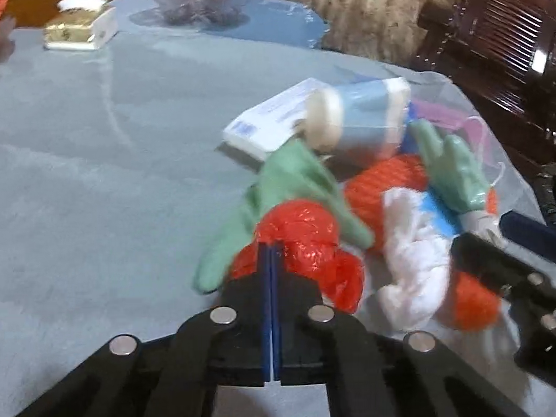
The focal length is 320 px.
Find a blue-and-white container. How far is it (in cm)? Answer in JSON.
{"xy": [363, 120], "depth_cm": 23.6}
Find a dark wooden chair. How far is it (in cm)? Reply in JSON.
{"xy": [505, 31], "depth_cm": 129.2}
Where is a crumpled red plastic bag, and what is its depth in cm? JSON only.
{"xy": [305, 239], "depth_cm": 13.7}
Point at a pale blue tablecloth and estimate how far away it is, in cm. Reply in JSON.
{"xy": [32, 152], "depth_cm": 24.5}
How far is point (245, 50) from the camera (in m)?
0.461
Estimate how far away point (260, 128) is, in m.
0.268
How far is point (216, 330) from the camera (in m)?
0.071
